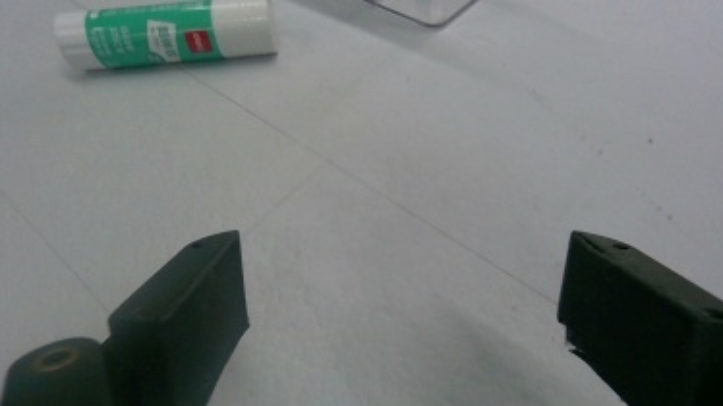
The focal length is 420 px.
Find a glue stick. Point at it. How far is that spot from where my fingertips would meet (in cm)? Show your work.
Where the fingertips would meet: at (397, 256), depth ≈ 11.2 cm
Glue stick: at (207, 29), depth ≈ 18.9 cm
Ahead = object depth - fingertip depth = 18.9 - 11.2 = 7.7 cm
Right of the fingertips ≈ -8.0 cm
Down from the fingertips ≈ -9.8 cm
Distance = √(ahead² + right² + down²) = √(7.7² + (-8.0)² + (-9.8)²) = 14.8 cm
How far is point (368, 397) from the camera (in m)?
0.12
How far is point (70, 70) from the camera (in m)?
0.21
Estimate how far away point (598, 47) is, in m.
0.20
